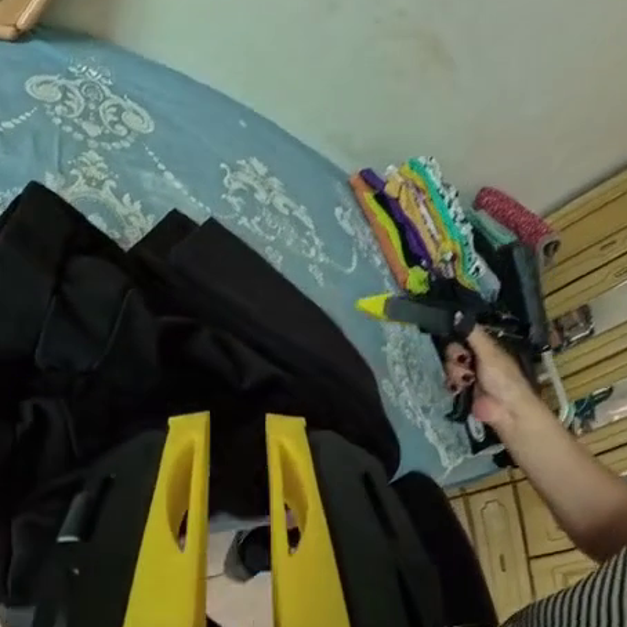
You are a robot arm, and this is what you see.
Query: Please report the distance between the lens and point x=66, y=165. Measure in inches. Leave out the unit.
Result: 25.0
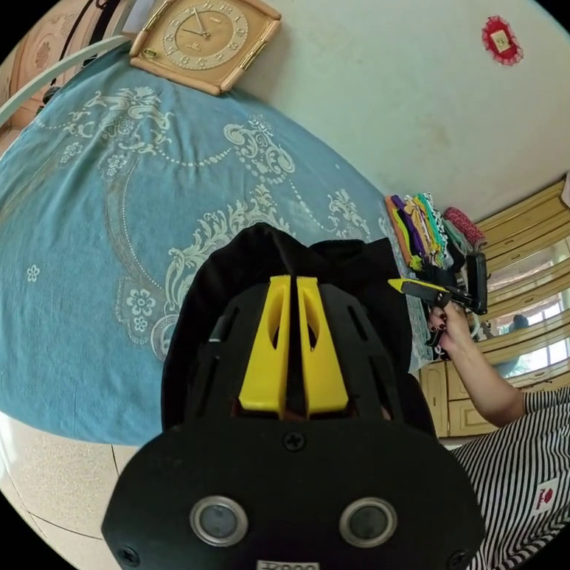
Query: Please report the distance between the lens and point x=353, y=121. Measure in inches. Leave out the unit.
Result: 39.4
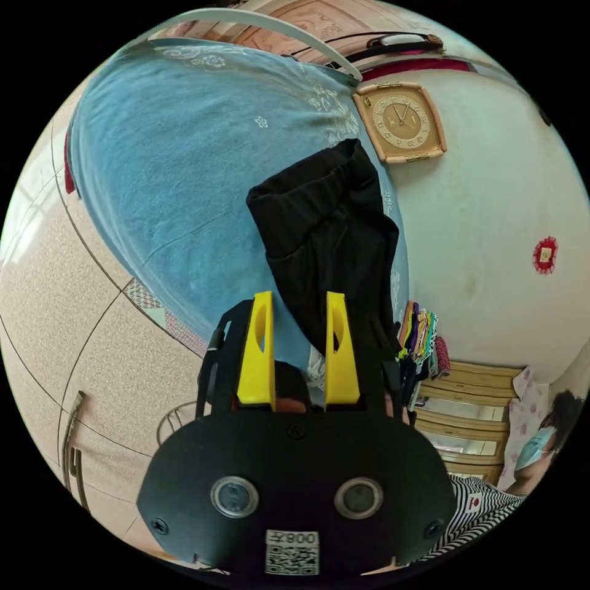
Query: Please report the distance between the lens and point x=158, y=356. Measure in inches. Leave out the unit.
Result: 30.3
